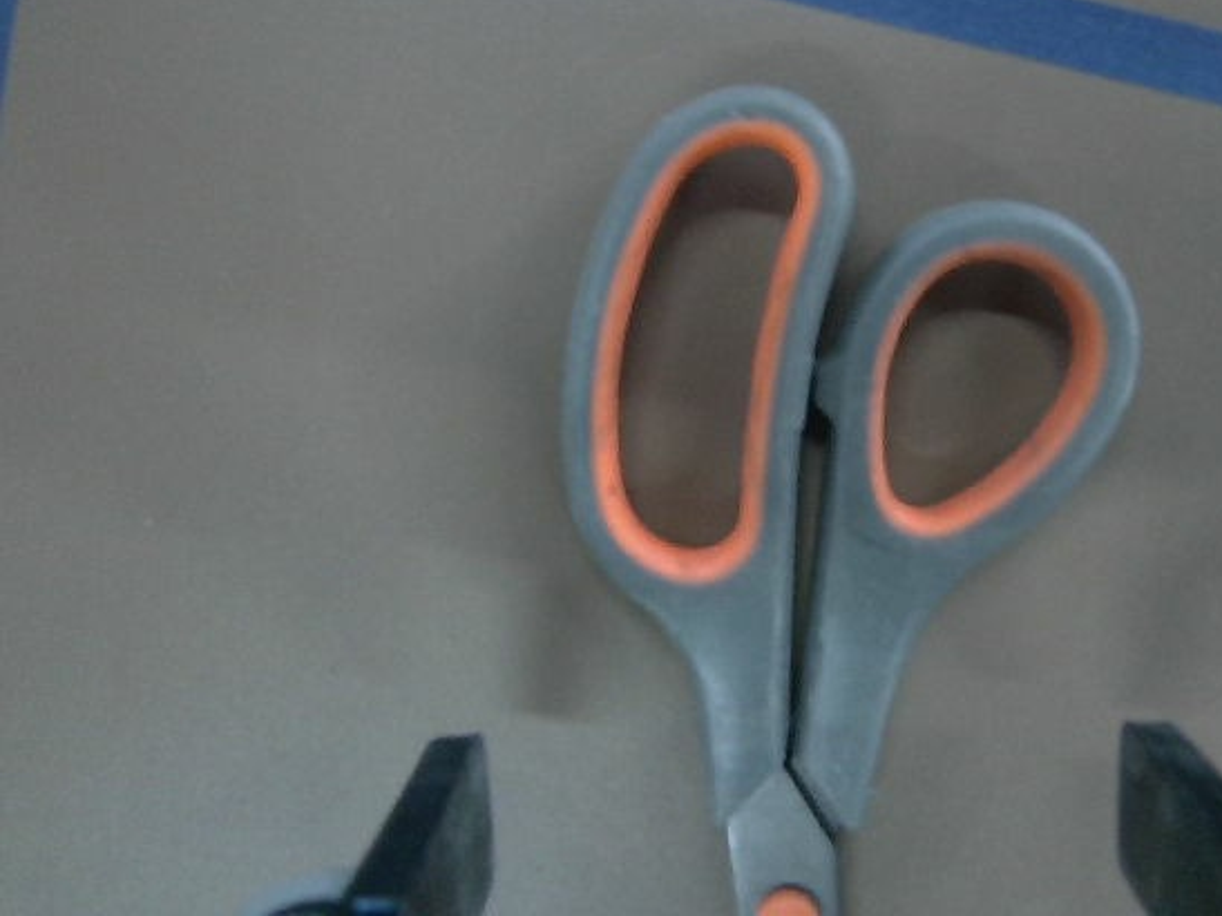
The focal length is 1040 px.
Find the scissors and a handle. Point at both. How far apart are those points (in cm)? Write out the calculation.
Scissors: at (791, 758), depth: about 15.9 cm
Handle: at (722, 597), depth: about 15.3 cm
Difference in the image plane: about 2.8 cm
Depth difference = 15.9 - 15.3 = 0.6 cm
Straight-line distance = sqrt(difference in the image plane^2 + depth difference^2) = sqrt(2.8^2 + 0.6^2) = 2.9 cm
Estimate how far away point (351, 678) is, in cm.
16.2
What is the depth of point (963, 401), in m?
0.16
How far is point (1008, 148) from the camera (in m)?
0.15
